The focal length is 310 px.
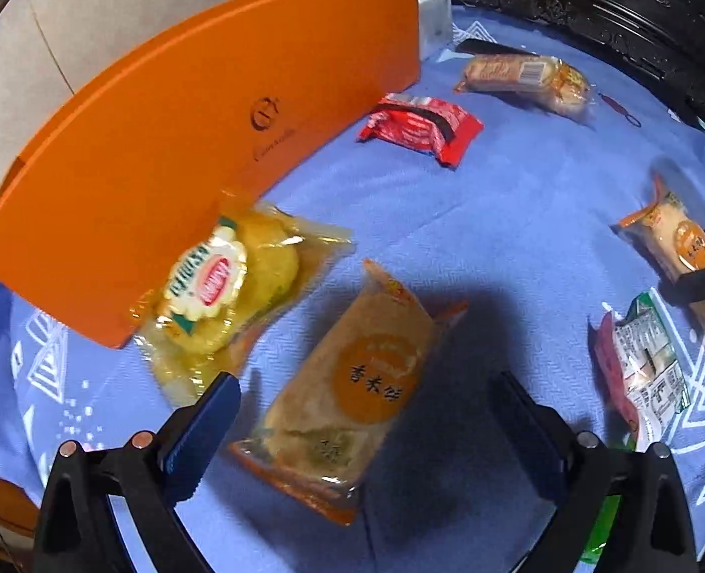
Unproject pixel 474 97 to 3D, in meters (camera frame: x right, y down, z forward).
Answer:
(0.107, -0.170, 0.221)

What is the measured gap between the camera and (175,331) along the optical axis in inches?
4.56

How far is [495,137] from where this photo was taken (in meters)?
0.192

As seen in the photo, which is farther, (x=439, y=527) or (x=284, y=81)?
(x=284, y=81)

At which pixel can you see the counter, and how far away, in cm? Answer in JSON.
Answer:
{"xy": [519, 221], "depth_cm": 15.4}

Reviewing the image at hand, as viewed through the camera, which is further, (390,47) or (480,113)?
(480,113)

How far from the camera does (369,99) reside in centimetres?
21.0

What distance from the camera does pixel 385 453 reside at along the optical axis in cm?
11.1

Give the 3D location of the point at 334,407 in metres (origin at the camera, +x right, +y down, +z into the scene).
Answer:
(-0.006, 0.041, 0.100)

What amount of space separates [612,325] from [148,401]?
0.233 meters

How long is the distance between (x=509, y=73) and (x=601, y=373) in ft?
0.743

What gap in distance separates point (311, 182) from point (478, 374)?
0.150 metres

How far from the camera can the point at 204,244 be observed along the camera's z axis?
11.4 cm

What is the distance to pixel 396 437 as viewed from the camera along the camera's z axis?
114mm

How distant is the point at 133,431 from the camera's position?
0.412 feet

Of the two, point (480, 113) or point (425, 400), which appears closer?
point (425, 400)

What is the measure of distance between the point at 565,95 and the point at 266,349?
0.297 m

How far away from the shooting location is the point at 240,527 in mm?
100
